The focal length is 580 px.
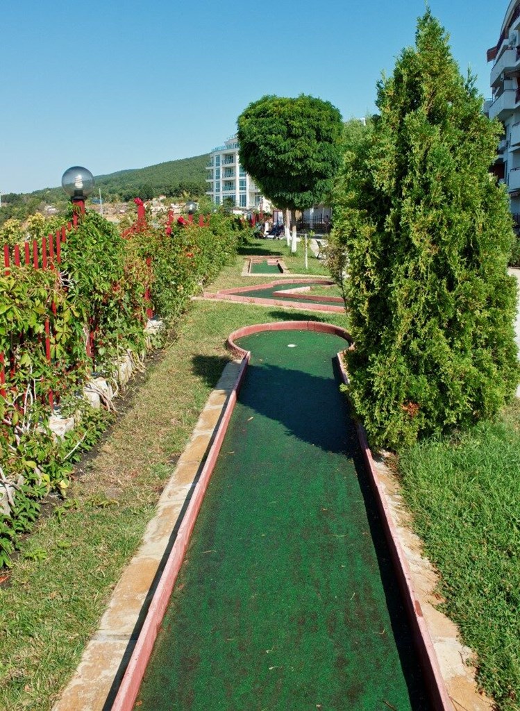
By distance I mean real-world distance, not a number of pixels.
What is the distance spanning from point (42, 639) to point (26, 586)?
526 mm

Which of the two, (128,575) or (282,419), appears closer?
(128,575)

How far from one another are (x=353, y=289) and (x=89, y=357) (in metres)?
2.84

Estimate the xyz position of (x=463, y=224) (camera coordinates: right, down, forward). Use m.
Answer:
(1.68, -1.08, 4.78)

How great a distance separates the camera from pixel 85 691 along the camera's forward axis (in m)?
2.80

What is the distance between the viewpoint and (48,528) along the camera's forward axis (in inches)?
166

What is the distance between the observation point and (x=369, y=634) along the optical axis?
10.5 feet

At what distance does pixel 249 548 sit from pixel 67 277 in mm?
3397

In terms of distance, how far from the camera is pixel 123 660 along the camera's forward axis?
9.81 feet

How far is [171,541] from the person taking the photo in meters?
4.07

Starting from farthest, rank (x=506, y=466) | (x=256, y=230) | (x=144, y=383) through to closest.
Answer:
1. (x=256, y=230)
2. (x=144, y=383)
3. (x=506, y=466)

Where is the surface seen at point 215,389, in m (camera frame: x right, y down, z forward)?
(-0.58, 0.44, 7.50)

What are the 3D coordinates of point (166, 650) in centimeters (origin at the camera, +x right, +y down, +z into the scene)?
(-50, 158, 312)

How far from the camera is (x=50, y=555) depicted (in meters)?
3.88

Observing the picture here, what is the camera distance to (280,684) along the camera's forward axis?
2.87 meters

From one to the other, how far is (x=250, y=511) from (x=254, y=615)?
1220mm

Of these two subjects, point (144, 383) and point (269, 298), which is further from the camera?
point (269, 298)

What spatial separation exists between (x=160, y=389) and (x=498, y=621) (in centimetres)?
516

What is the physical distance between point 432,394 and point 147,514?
8.36ft

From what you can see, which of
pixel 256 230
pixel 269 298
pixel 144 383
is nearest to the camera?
pixel 144 383

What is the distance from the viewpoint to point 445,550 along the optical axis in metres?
3.80

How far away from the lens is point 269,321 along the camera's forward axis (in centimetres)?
1184

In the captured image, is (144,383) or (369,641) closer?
(369,641)
